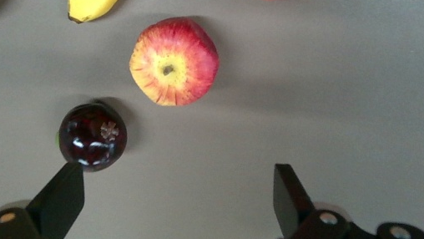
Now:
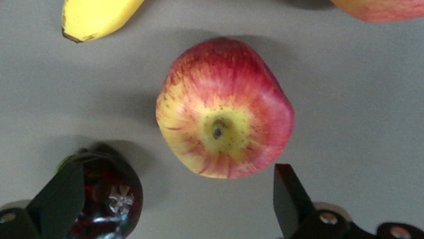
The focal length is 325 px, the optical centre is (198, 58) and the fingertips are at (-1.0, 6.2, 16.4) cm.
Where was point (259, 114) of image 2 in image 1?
[190, 57]
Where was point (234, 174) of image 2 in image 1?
[180, 101]
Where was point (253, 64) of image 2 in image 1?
[186, 27]
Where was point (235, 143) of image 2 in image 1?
[179, 79]
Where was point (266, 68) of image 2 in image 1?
[202, 33]
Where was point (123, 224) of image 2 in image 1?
[111, 151]
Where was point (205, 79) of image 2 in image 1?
[156, 37]
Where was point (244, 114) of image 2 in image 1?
[181, 58]
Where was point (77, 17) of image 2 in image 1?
[77, 4]
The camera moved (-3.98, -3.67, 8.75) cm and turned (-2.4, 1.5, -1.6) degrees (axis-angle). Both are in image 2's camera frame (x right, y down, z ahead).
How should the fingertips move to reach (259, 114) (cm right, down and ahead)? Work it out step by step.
In image 1: (190, 57)
Lens distortion: small
Without the rotation = (190, 57) rotated by (2.4, -1.5, 1.6) degrees = (182, 43)
Disparity in x = 182 - 259 = -77 px
Pixels from centre = 182 - 198 = -16 px
Depth = (focal length × move right - pixels from centre × move ahead) / disparity = (325 × (-3.98) - (-16) × 8.75) / (-77) = (-1293.5 - (-140)) / (-77) = -1153.5 / (-77) = 15.0 cm
Right of the camera = (x - centre x) × depth / focal length = (259 - 198) × 15.0 / 325 = 2.8 cm
Down from the camera = (y - centre y) × depth / focal length = (114 - 58) × 15.0 / 325 = 2.6 cm
From the fingertips = (right, down, depth) - fingertips = (2.8, 2.6, 15.0) - (-1.0, 6.2, 16.4) = (3.8, -3.6, -1.4) cm
If I closed now, would that point be between the fingertips? no
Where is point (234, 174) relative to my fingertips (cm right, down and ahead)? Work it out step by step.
In image 1: (180, 101)
Lens distortion: small
Without the rotation = (180, 101) rotated by (2.4, -1.5, 1.6) degrees = (171, 87)
Disparity in y = 87 - 174 = -87 px
Pixels from centre = 87 - 58 = 29 px
Depth = (focal length × move down - pixels from centre × move ahead) / disparity = (325 × (-3.67) - 29 × 8.75) / (-87) = (-1192.75 - 253.75) / (-87) = -1446.5 / (-87) = 16.6 cm
Right of the camera = (x - centre x) × depth / focal length = (234 - 198) × 16.6 / 325 = 1.8 cm
Down from the camera = (y - centre y) × depth / focal length = (174 - 58) × 16.6 / 325 = 5.9 cm
From the fingertips = (right, down, depth) - fingertips = (1.8, 5.9, 16.6) - (-1.0, 6.2, 16.4) = (2.8, -0.3, 0.2) cm
If I closed now, would that point be between the fingertips? maybe
